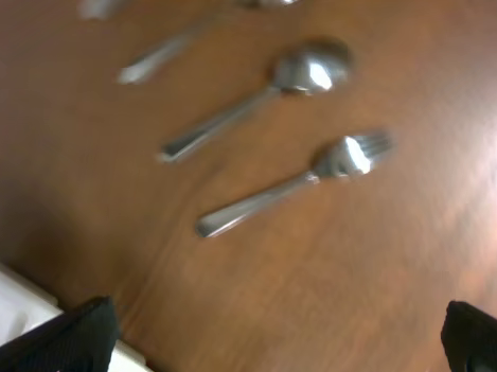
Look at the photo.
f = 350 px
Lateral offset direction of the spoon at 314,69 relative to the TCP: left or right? Right, no doubt.
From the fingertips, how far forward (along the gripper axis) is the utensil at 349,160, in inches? Something like 8.0 inches.
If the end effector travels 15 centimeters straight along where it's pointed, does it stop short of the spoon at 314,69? Yes
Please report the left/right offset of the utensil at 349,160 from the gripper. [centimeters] Estimate: 6.0 centimeters right.
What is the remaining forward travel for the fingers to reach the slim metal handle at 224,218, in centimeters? 19.4 centimeters ahead.
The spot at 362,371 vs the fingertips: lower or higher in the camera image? In the camera image, the spot at 362,371 appears lower than the fingertips.
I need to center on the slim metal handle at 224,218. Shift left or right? Hmm, left.
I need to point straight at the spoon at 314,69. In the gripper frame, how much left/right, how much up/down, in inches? You'd move 1.2 inches right and 1.7 inches up.
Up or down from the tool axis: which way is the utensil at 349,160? It's down.
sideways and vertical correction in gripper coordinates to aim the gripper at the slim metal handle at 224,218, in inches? Shift 1.9 inches left and 3.1 inches down.
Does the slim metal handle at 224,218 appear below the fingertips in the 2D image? No.
